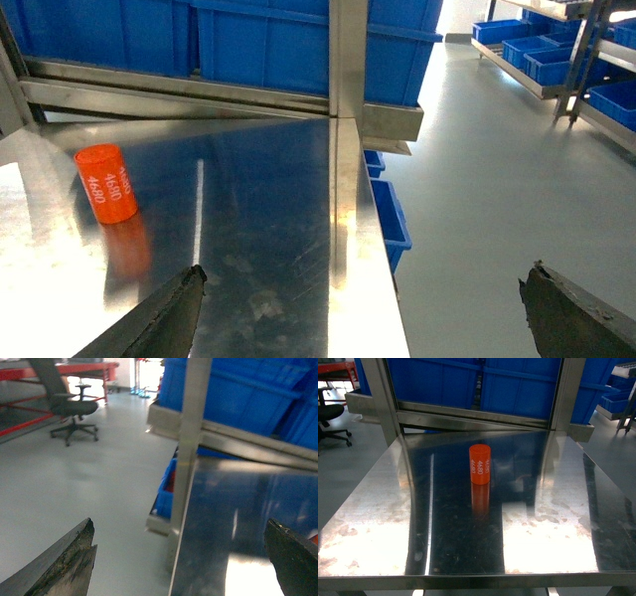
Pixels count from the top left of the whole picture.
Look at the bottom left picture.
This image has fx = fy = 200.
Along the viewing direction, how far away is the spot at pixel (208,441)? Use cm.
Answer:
About 68.1 centimetres.
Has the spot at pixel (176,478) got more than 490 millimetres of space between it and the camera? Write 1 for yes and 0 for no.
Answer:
1
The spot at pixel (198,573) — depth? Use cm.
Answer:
About 32.6 centimetres.
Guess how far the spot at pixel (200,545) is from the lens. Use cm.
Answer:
About 37.5 centimetres.
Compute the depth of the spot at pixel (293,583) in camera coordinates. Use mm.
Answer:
About 81 millimetres.
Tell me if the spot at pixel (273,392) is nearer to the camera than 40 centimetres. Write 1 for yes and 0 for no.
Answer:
0
